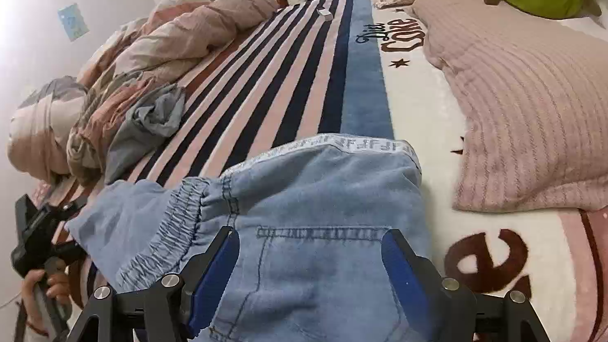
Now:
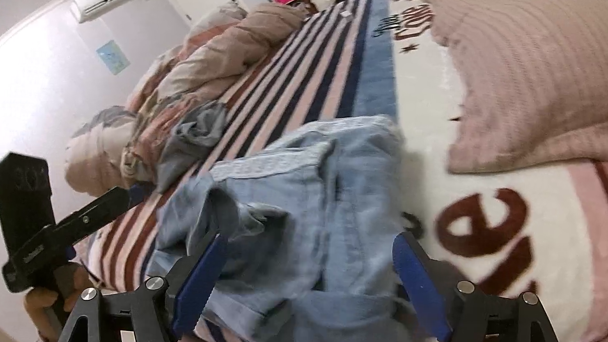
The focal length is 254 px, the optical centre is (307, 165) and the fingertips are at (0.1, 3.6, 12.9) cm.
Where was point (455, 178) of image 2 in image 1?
[460, 215]
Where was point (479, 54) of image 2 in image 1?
[492, 94]
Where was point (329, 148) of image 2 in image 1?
[354, 168]
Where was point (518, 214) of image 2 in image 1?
[518, 254]
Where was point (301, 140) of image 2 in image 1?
[317, 152]
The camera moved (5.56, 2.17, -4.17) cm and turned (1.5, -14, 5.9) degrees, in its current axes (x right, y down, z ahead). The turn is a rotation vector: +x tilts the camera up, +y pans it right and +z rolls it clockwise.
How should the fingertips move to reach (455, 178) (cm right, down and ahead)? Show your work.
Match in image 1: (460, 215)
Lens distortion: too large to triangulate
Depth by eye ≈ 19.7 cm
Right of the camera ≈ 13.0 cm
Down from the camera ≈ 1.1 cm
Offset = (right, down, depth) − fingertips = (13.0, 1.1, 19.7) − (0.1, 3.6, 12.9) = (12.9, -2.5, 6.8) cm
Between the fingers? no
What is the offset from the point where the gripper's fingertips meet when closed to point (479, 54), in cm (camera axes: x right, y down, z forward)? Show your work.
Match in image 1: (492, 94)
Lens distortion: too large to triangulate
Depth by eye ≈ 21.0 cm
Right of the camera ≈ 18.8 cm
Down from the camera ≈ -12.1 cm
Offset = (right, down, depth) − fingertips = (18.8, -12.1, 21.0) − (0.1, 3.6, 12.9) = (18.7, -15.7, 8.1) cm
Between the fingers? no
